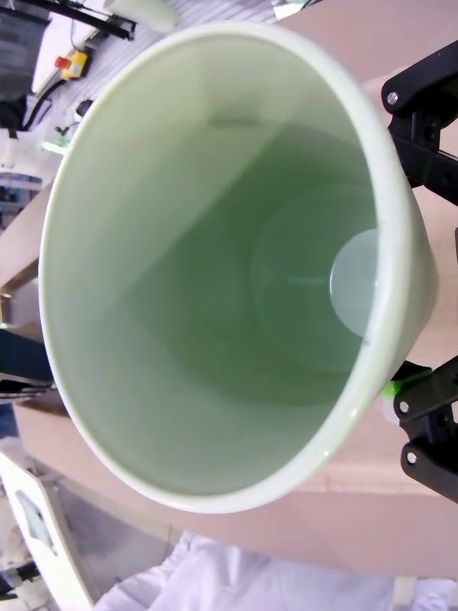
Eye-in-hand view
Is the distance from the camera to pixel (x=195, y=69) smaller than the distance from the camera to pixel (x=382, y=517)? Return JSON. {"result": true}
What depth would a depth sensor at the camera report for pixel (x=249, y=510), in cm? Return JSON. {"result_cm": 32.6}
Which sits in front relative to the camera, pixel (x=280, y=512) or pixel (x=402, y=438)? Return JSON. {"result": "pixel (x=402, y=438)"}
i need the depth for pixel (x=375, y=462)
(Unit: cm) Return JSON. {"result_cm": 25.0}
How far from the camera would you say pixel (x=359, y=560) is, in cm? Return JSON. {"result_cm": 25.4}
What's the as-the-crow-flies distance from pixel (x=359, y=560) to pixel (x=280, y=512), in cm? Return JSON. {"result_cm": 9.6}
